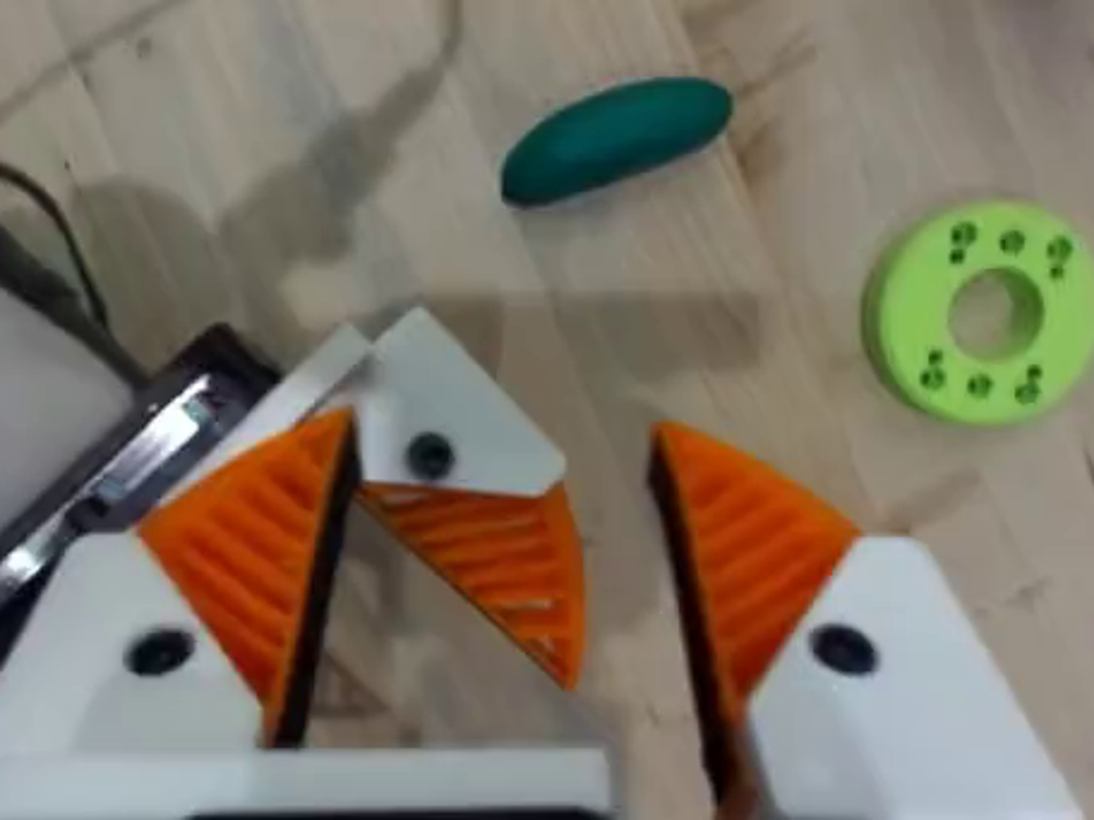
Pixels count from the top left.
the dark green vegetable measured width: 34 mm
length (the dark green vegetable): 91 mm
